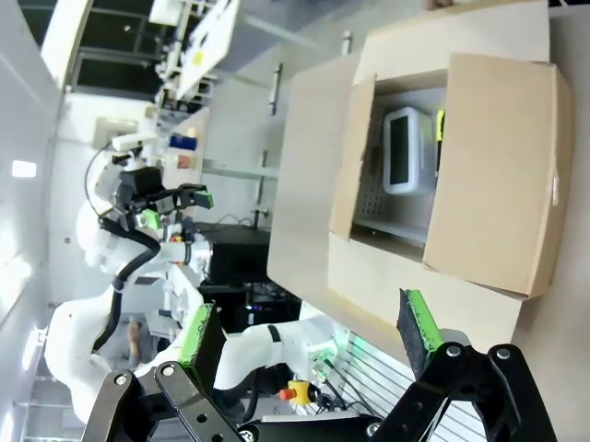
Work out how far the spot at pixel (446, 296) is from the camera's viewpoint. Report lengths in centimeters. -> approx. 36.4 cm
What depth does the camera see the spot at pixel (42, 221) at (centimeters)? -> approx. 413.1 cm
In this picture, how far from the camera is the spot at pixel (494, 247) (centimeters)? -> approx. 31.1 cm
The spot at pixel (305, 13) — depth (centimeters)? -> approx. 252.1 cm
Distance of the spot at pixel (324, 226) from the lens (centimeters)? -> approx. 75.8 cm
Would the spot at pixel (542, 73) be more than 20 cm from the camera in this shot? -> yes
